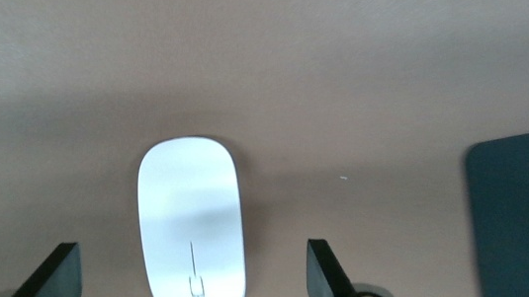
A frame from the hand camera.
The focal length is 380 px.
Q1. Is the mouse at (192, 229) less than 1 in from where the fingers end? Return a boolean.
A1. False

